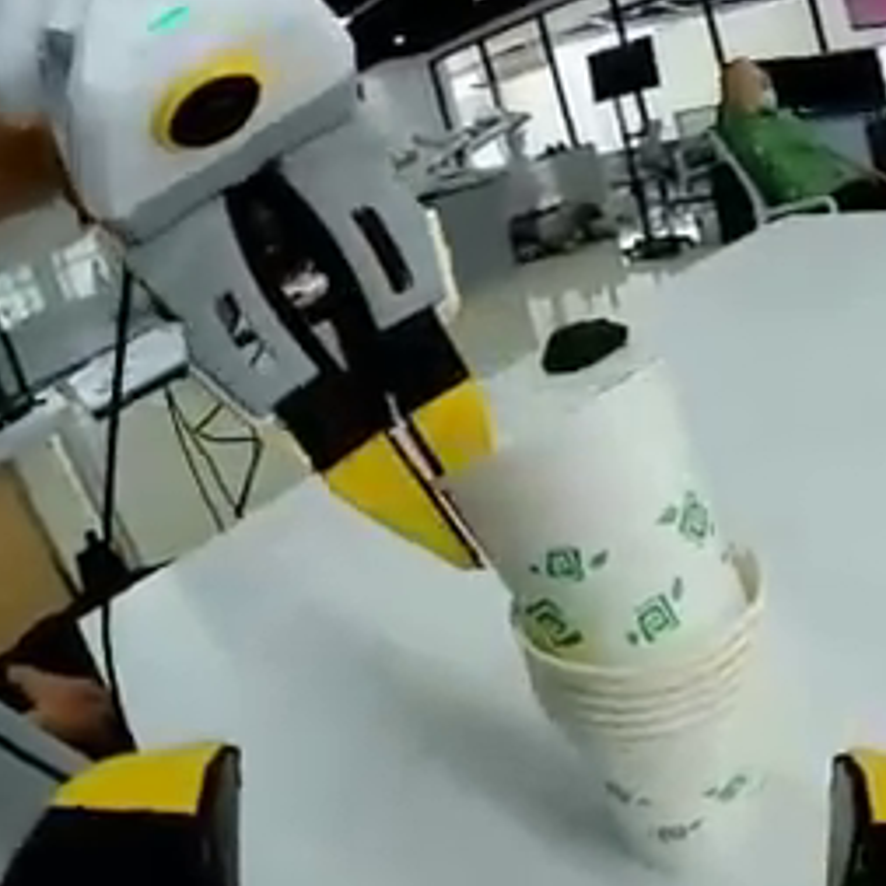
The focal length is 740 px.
* **width of the paper cup @ [590, 516] in scene (meters):** 0.057
